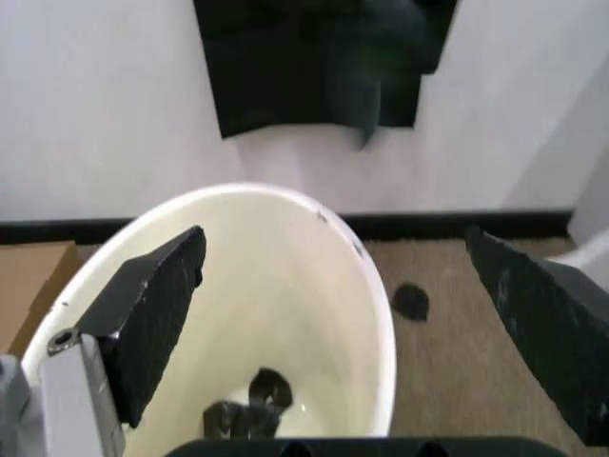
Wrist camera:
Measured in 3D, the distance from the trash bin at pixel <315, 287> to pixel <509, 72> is 15.5 inches.
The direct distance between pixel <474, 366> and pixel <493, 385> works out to 1.2 inches.
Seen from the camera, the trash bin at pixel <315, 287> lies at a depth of 13.3 inches.
